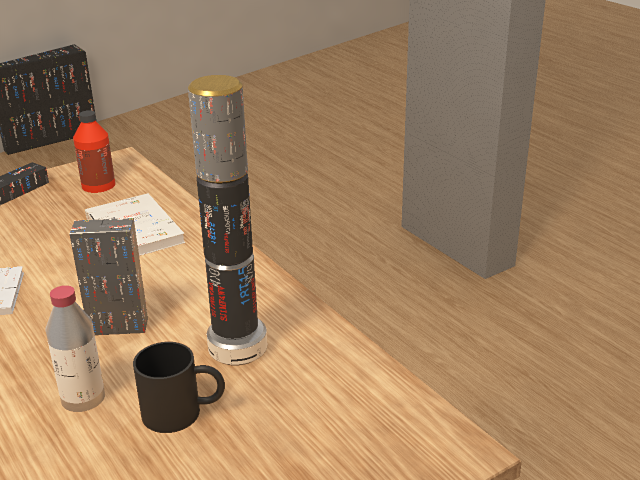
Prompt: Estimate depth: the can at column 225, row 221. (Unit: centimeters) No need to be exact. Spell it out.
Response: one hundred eleven centimetres

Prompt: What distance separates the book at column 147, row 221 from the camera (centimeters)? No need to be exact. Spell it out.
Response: one hundred fifty-four centimetres

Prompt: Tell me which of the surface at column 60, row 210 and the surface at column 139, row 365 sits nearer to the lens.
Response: the surface at column 139, row 365

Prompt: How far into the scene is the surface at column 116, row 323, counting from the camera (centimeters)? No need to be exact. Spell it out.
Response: one hundred twenty-seven centimetres

